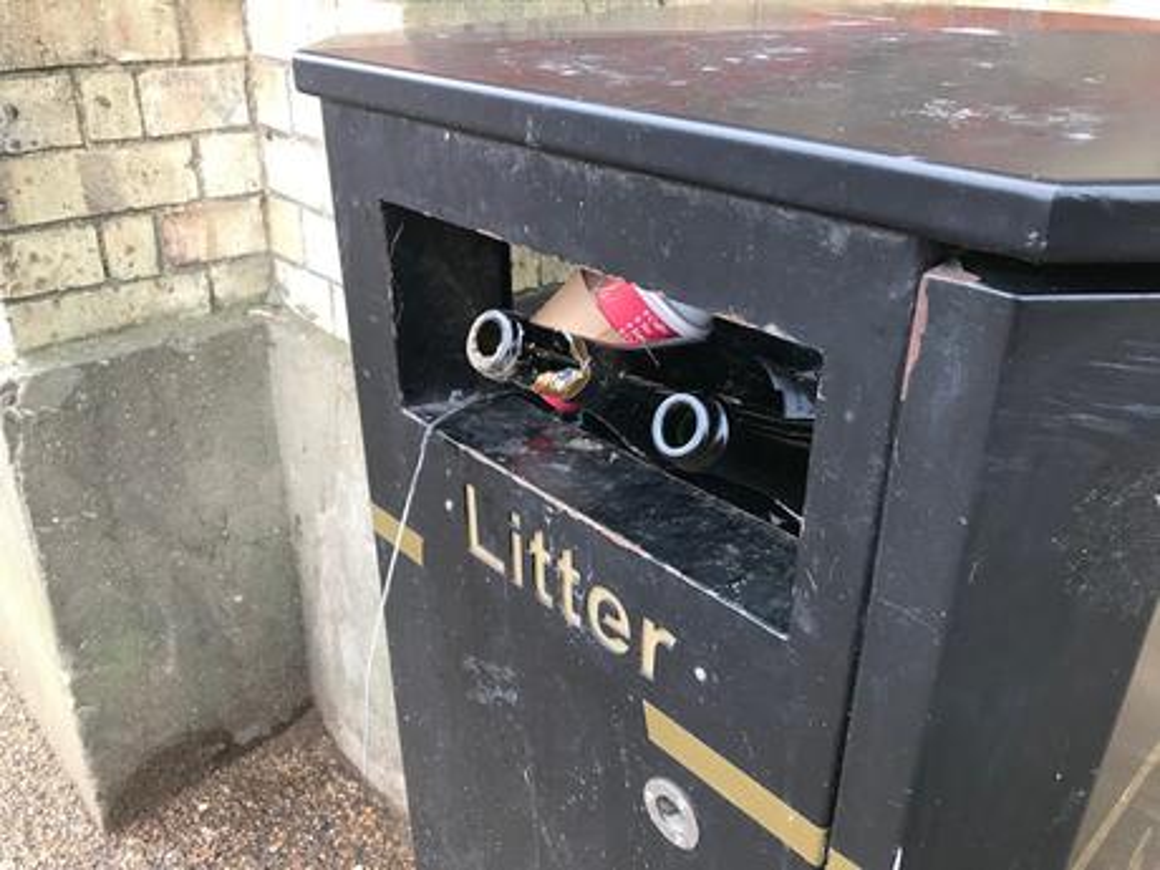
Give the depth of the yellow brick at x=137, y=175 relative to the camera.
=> 264 centimetres
